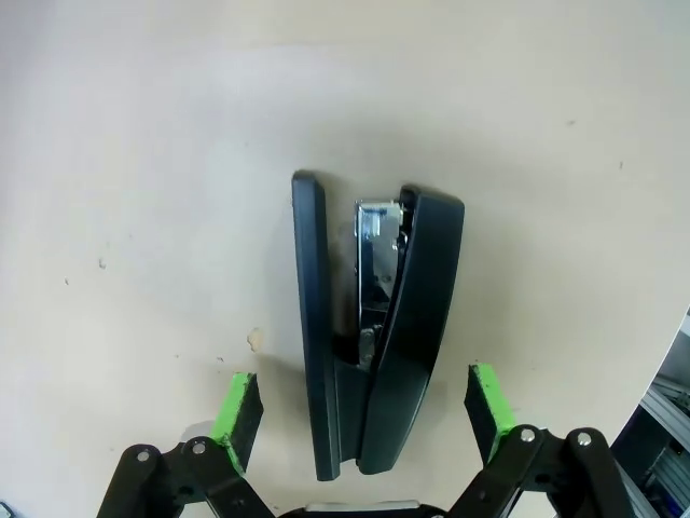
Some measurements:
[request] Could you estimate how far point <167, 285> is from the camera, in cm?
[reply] 15.5 centimetres
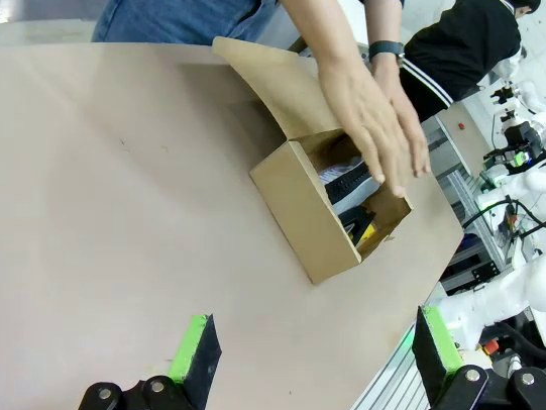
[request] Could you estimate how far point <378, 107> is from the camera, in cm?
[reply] 42.3 centimetres
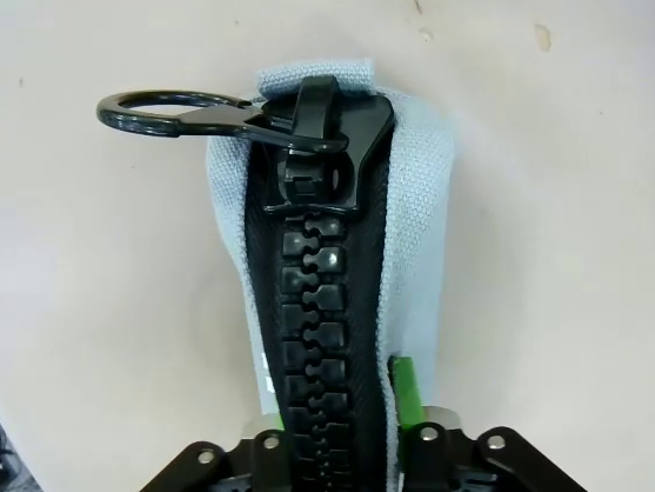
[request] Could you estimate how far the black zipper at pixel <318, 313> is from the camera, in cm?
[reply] 9.5 centimetres
